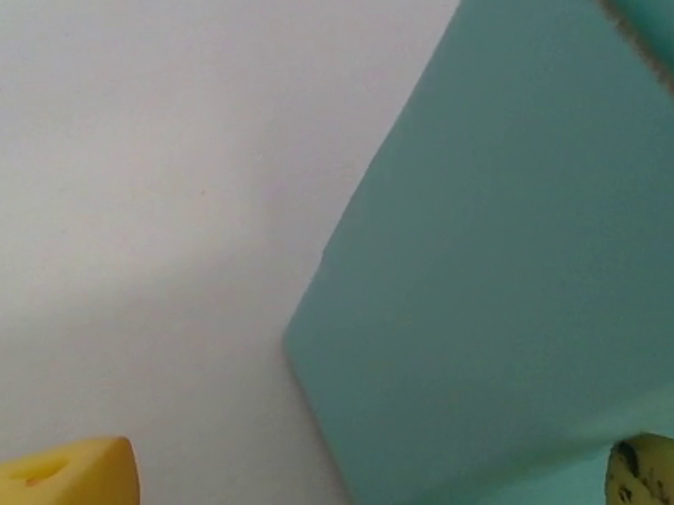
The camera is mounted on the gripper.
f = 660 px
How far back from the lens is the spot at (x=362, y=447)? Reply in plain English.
In this image, the depth of the spot at (x=362, y=447) is roughly 115 millimeters.
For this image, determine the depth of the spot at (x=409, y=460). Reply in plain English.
The spot at (x=409, y=460) sits 102 millimeters from the camera.
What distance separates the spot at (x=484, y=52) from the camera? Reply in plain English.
The image puts the spot at (x=484, y=52) at a depth of 65 millimeters.
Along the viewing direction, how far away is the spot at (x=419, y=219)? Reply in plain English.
The camera is separated from the spot at (x=419, y=219) by 82 millimeters.
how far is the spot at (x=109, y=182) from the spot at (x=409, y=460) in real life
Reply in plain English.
The distance of the spot at (x=409, y=460) from the spot at (x=109, y=182) is about 85 millimeters.
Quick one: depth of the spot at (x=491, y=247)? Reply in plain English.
From the viewpoint of this photo, the spot at (x=491, y=247) is 72 millimeters away.
